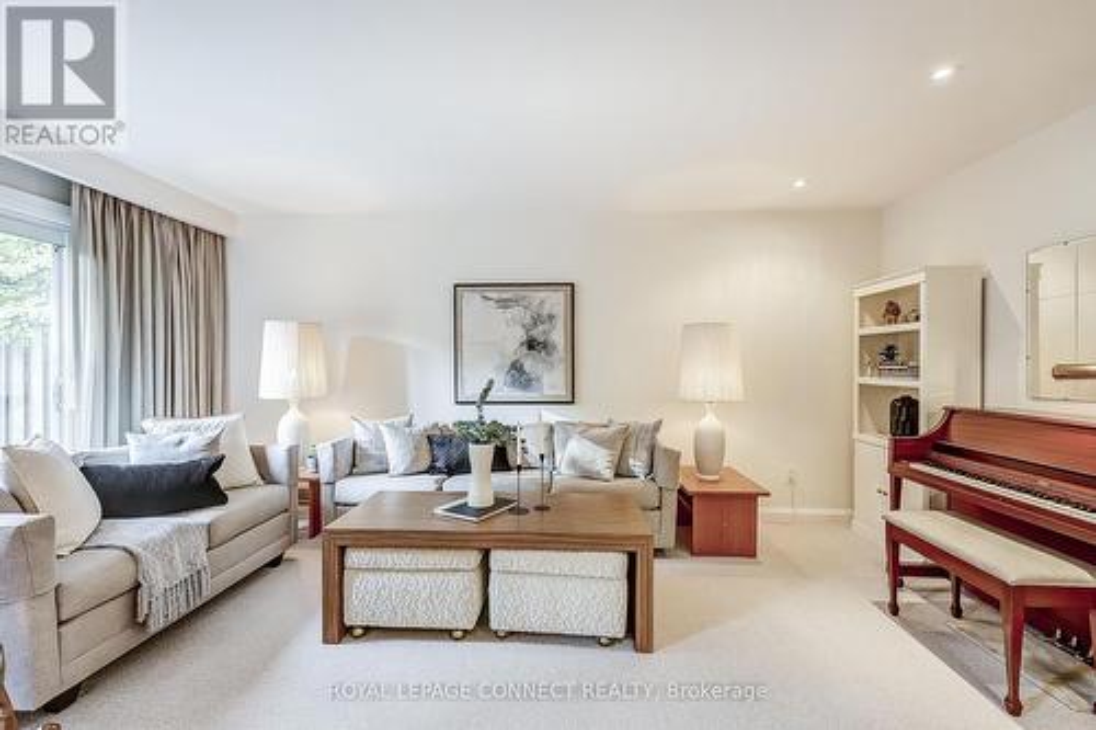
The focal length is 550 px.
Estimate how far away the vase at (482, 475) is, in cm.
275.8
